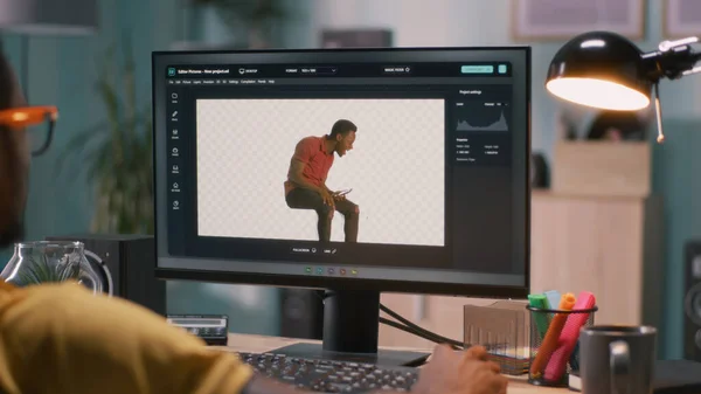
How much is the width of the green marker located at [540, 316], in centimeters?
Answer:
2.2 cm
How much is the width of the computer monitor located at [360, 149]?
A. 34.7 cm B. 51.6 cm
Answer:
B
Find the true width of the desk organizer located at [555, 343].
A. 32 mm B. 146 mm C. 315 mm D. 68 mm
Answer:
D
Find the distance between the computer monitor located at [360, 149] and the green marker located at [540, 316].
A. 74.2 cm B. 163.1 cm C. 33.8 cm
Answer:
C
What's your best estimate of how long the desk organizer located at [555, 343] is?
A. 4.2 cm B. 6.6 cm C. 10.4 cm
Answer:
C
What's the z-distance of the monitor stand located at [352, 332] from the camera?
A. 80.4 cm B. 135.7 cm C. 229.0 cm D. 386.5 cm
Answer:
C
